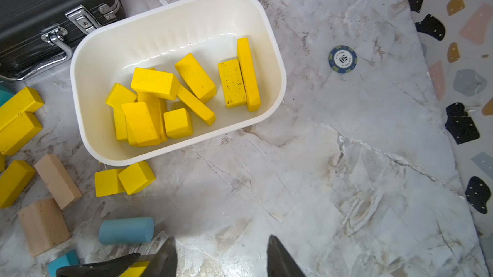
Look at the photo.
If a cloth is pulled across the picture starting from the right edge, which gets covered first: the yellow building blocks or the blue poker chip at (343,59)? Answer in JSON.
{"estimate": "the blue poker chip"}

Supposing the image were spun a quarter turn four times, would the yellow building blocks lie to the left or right of the blue poker chip at (343,59)? Answer in JSON.
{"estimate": "left"}

Rotate the picture 90 degrees anticlockwise: which edge, top or bottom, is the black case at (17,12) now closer to? Answer in JSON.
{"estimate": "bottom"}

